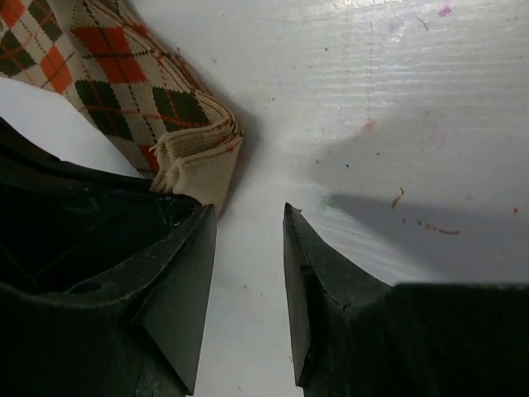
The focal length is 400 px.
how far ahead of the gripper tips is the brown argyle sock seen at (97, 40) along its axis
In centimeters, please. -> Approximately 10 centimeters.
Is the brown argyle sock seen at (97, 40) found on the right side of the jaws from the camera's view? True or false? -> False.
